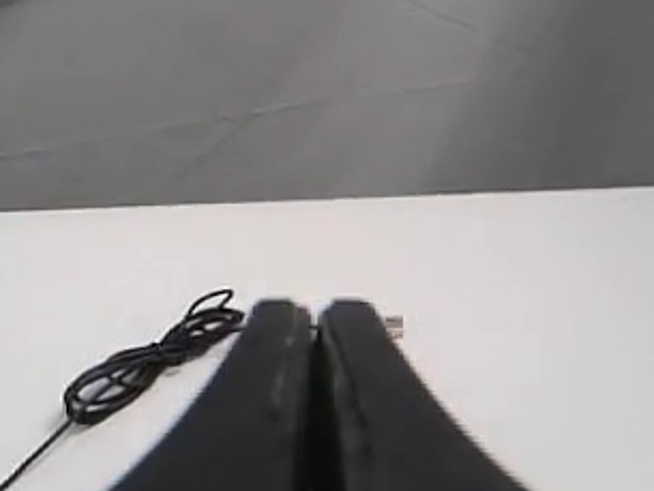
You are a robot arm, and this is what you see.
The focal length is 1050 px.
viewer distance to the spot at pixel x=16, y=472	49.8 cm
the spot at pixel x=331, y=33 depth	110.0 cm
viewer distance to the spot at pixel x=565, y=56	112.1 cm
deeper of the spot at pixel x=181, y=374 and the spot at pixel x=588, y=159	the spot at pixel x=588, y=159
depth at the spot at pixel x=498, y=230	67.5 cm
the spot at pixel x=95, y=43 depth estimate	109.7 cm
